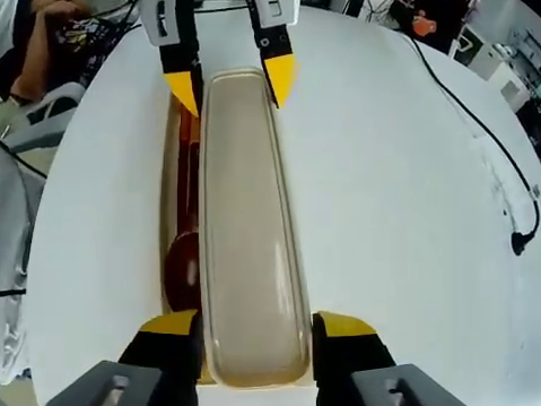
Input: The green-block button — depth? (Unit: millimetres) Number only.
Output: green-block button not visible
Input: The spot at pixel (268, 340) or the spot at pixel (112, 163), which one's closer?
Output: spot at pixel (268, 340)
